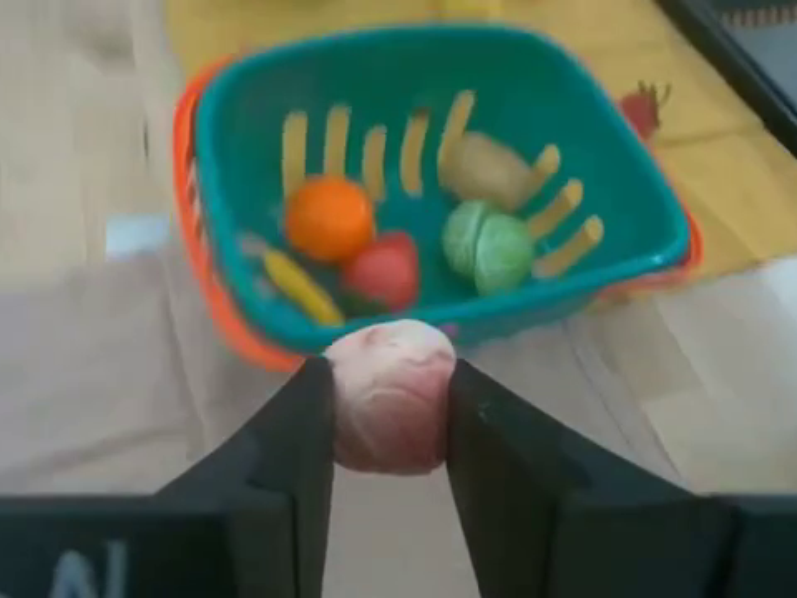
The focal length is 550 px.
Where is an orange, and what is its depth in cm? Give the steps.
Location: (329, 206)
Edges: (286, 219), (374, 219)
Size in the image = 374 − 286 = 88 px
Real size ≈ 4.8 cm
Distance from the camera = focal length × real size / size in the image = 550 × 4.8 / 88 = 30.0 cm
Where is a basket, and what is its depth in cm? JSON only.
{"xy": [396, 77], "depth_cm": 29.9}
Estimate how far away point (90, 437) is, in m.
0.26
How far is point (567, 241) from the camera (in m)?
0.32
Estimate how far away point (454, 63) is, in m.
0.30
